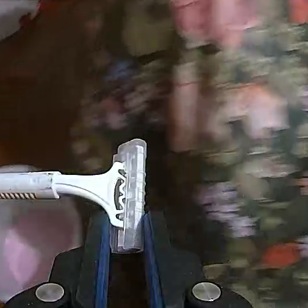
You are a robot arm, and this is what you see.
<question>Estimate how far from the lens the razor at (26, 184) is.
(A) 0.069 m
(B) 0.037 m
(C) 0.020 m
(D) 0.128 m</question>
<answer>D</answer>
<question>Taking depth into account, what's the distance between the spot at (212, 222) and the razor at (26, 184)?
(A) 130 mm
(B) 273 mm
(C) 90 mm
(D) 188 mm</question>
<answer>A</answer>
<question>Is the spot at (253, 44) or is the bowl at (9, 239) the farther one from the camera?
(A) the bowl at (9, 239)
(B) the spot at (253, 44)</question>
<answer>A</answer>
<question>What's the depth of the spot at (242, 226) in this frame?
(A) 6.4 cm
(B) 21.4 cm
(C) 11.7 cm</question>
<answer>B</answer>
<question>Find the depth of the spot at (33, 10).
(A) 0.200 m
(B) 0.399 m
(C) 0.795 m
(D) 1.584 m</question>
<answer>C</answer>
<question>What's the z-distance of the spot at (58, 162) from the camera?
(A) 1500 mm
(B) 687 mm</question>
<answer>B</answer>
